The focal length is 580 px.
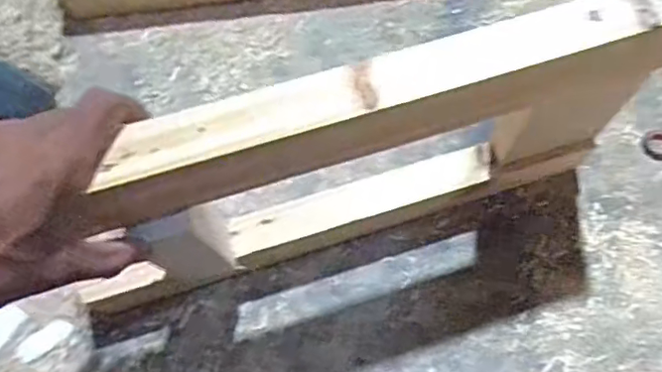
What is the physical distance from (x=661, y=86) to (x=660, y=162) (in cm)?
9.1

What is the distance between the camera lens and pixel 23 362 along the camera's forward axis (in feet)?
1.820

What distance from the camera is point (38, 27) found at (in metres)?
0.683

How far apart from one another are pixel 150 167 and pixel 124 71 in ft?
1.238

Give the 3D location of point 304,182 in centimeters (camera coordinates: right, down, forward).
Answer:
(-2.7, -0.4, 60.3)

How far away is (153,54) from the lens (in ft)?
2.179

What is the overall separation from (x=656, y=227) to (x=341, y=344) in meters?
0.331

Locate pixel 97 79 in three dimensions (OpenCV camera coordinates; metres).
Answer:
(-0.254, -0.116, 0.658)

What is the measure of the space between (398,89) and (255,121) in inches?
3.36

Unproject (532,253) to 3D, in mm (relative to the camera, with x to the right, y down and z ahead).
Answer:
(197, 66, 548)

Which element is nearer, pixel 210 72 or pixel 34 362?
pixel 34 362

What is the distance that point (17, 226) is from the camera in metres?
0.290

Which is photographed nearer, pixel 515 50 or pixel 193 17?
pixel 515 50

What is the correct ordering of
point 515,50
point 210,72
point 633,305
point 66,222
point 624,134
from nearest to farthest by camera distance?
point 66,222, point 515,50, point 633,305, point 624,134, point 210,72

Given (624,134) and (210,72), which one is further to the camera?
(210,72)

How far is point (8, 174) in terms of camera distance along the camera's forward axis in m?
0.295

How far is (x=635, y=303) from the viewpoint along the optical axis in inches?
20.57

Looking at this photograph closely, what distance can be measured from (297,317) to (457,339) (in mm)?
152

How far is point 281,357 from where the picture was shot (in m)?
0.531

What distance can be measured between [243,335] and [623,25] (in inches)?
15.97

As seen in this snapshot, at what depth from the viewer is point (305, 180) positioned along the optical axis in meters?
0.602

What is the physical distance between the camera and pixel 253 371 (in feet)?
1.734

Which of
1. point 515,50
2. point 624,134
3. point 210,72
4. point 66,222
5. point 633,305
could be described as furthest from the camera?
point 210,72
